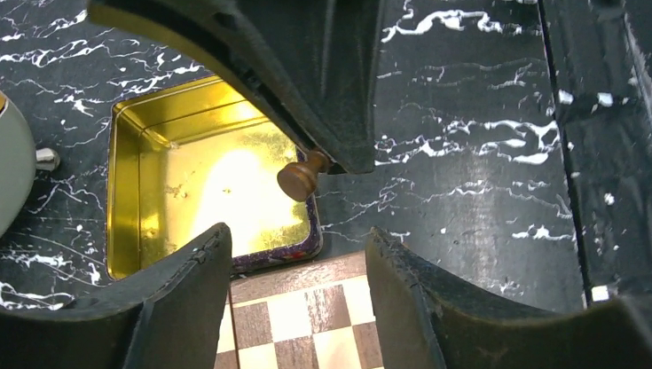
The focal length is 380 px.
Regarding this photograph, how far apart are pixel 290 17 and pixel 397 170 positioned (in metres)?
0.224

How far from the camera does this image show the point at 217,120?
1.252ft

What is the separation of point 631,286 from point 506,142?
13.9 centimetres

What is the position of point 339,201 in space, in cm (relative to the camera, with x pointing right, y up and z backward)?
(1.1, -1.5, -34.1)

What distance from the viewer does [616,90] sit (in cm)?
34.1

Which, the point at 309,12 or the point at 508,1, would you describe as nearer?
the point at 309,12

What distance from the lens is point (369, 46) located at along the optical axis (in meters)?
0.152

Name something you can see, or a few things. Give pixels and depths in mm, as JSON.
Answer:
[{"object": "gold tin", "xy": [124, 192], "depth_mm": 340}]

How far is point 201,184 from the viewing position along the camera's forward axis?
360 millimetres

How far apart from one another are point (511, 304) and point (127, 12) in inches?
5.64

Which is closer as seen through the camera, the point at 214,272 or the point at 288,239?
the point at 214,272

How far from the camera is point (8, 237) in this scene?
0.377 m

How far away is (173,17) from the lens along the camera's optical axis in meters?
0.135

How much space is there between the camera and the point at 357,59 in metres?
0.154

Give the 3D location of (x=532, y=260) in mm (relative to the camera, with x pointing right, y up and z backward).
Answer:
(159, -59, -303)

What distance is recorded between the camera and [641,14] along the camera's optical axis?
0.359 metres

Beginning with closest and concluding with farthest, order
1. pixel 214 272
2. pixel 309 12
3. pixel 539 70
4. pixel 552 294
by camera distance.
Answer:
pixel 214 272 → pixel 309 12 → pixel 552 294 → pixel 539 70

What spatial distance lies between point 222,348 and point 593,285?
28.2 centimetres
